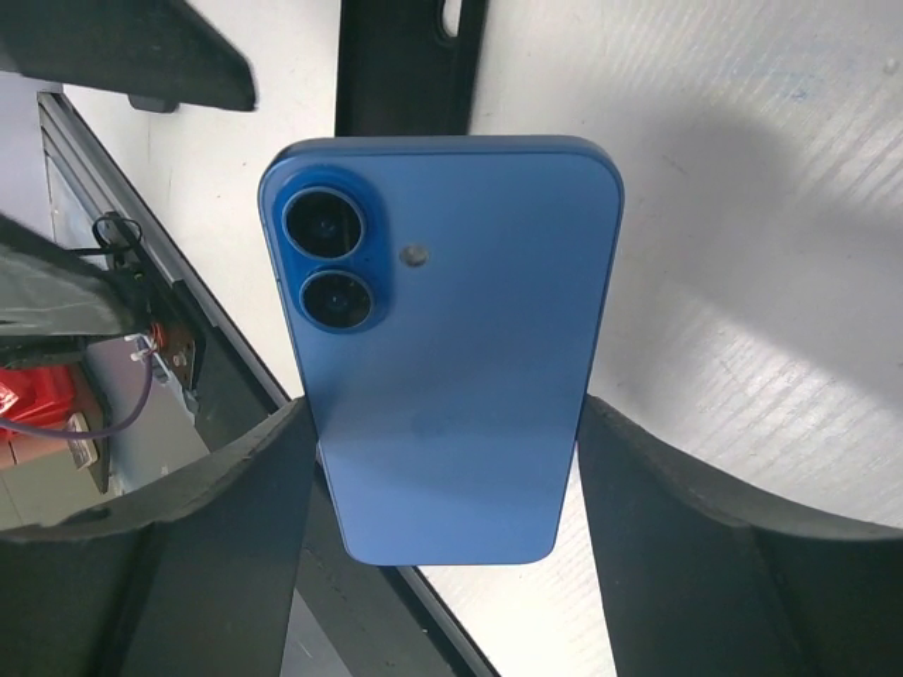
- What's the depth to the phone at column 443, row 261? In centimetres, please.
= 11.3
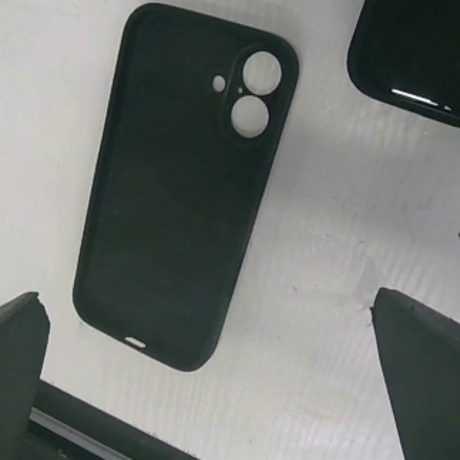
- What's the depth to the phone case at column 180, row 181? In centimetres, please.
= 24.3
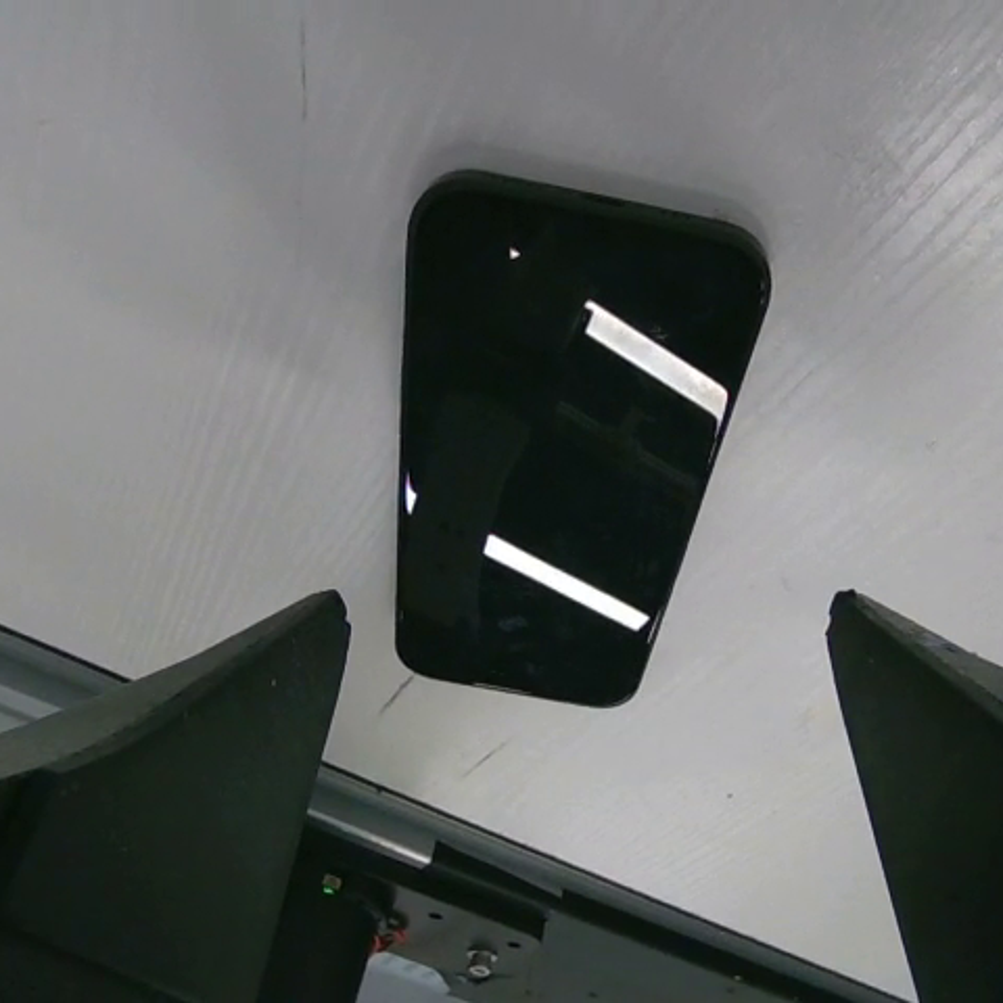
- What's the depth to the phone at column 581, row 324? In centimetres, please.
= 16.4
